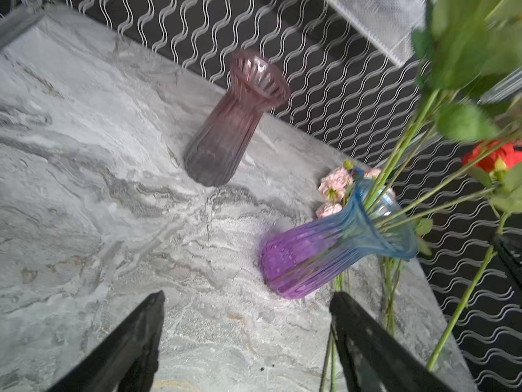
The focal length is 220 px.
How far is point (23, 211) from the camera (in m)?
0.266
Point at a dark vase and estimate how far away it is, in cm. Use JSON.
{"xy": [258, 91], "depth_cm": 27.8}
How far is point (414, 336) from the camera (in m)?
0.520
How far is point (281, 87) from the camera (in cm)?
32.9
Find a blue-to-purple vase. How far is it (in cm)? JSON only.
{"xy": [305, 256], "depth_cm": 31.7}
